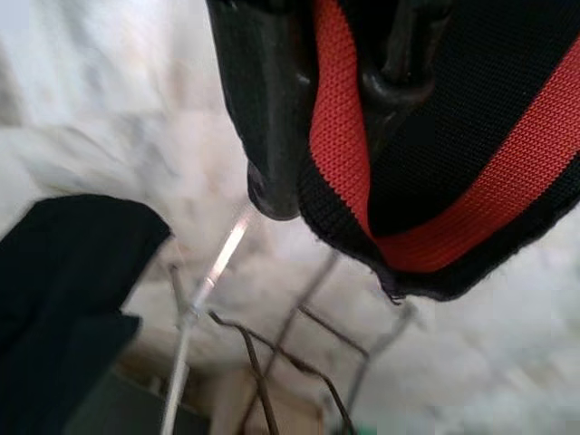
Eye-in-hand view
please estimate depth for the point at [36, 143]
0.982 metres
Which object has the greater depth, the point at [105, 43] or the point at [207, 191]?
the point at [207, 191]
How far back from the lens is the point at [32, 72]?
0.861 metres
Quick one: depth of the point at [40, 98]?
0.898 metres
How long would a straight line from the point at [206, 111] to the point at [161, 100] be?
0.111 metres
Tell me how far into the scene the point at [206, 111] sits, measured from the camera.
0.884 metres
